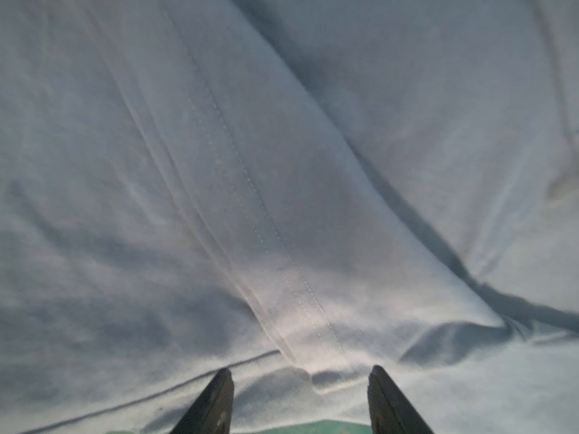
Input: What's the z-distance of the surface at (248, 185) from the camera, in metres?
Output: 0.094
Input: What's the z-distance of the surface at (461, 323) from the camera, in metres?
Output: 0.122
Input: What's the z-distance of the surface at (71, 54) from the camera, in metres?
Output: 0.081
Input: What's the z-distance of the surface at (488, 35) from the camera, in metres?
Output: 0.083
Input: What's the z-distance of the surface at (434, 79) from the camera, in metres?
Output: 0.088
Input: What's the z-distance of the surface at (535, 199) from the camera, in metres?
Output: 0.102
